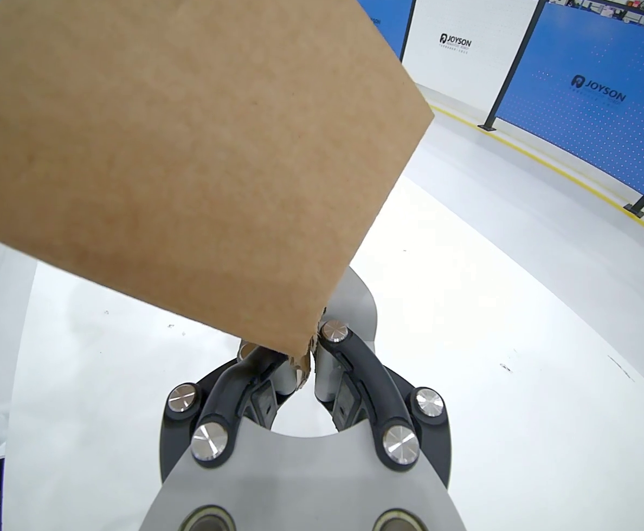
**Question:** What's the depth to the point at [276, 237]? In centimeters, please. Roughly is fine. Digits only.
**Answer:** 6

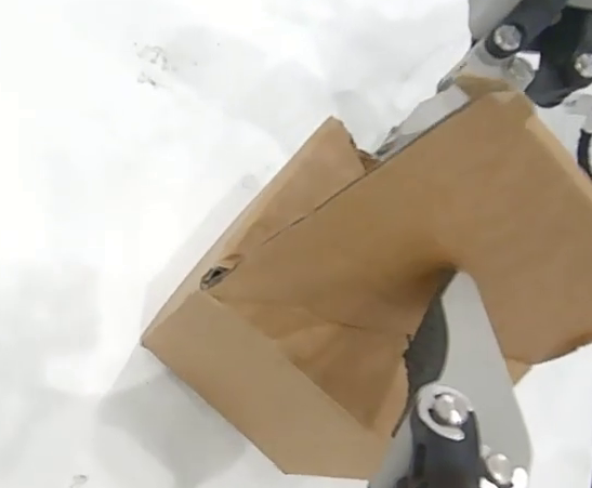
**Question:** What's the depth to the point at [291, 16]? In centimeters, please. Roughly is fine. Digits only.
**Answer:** 30

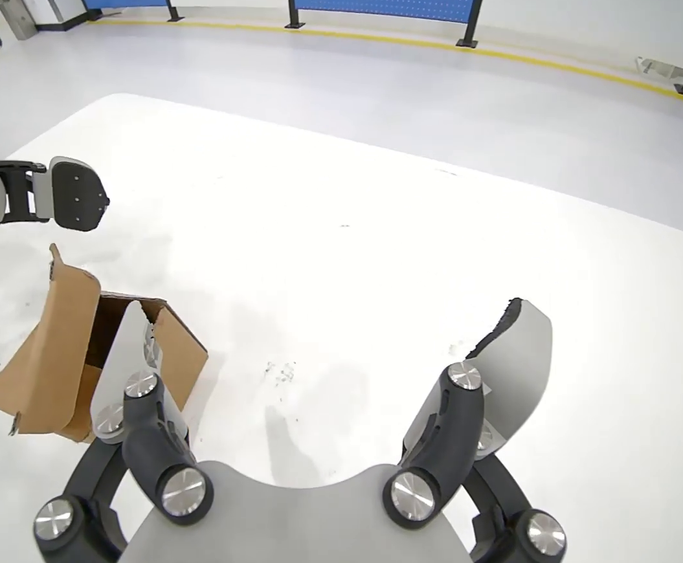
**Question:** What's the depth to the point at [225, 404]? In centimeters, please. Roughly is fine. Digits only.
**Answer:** 23

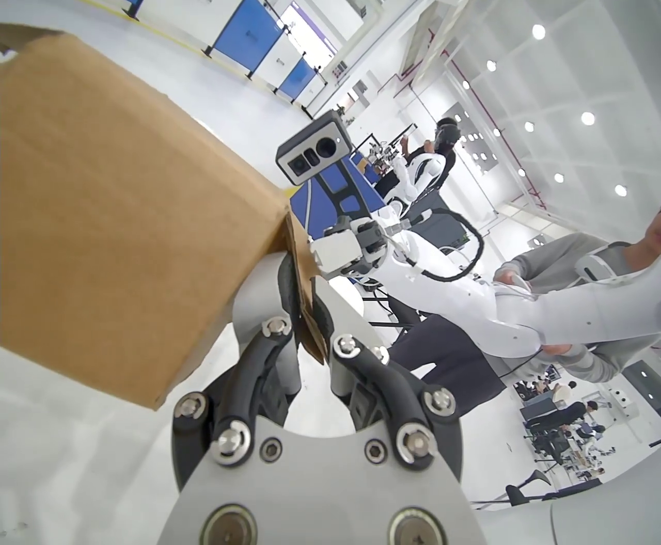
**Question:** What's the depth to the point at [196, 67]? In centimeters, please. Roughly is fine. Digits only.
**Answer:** 261

